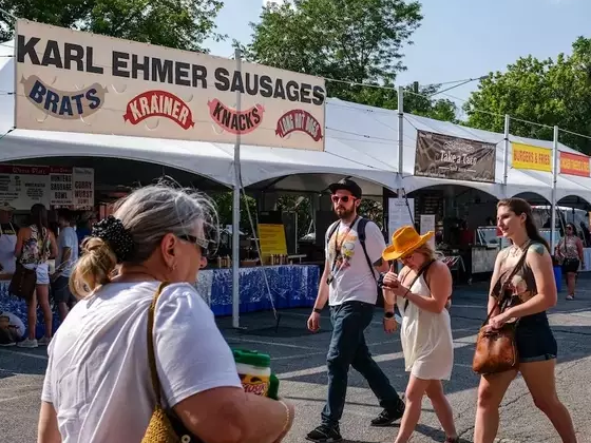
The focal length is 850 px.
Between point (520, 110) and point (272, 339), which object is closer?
point (272, 339)

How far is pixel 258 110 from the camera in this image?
13.0m

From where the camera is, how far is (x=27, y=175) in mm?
15679

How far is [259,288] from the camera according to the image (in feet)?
48.4

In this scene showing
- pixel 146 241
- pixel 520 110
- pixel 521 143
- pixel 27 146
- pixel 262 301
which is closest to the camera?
pixel 146 241

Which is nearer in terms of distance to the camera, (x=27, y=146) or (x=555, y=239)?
(x=27, y=146)

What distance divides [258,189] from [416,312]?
12536mm

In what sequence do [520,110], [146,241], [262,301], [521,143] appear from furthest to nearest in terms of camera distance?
[520,110], [521,143], [262,301], [146,241]

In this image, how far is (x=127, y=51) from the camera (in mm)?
11430

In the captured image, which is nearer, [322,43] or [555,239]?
[555,239]

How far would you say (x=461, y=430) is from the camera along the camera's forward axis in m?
6.22

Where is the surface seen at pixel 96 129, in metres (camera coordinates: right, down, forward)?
(-2.46, -1.16, 11.09)

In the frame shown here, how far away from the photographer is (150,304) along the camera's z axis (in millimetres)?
1914

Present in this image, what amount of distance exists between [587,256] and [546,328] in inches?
904

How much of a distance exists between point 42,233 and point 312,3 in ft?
135

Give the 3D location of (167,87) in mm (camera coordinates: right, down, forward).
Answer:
(-1720, -1828, 11899)

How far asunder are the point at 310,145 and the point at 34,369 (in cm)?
595

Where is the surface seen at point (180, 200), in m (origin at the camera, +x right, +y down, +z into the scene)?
(-0.28, -0.05, 2.14)

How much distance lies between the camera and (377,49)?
1956 inches

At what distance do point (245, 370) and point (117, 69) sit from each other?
983 centimetres

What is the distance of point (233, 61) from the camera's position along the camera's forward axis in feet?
41.6

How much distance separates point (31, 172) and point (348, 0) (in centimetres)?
3685

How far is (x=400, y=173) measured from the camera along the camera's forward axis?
15.5 metres
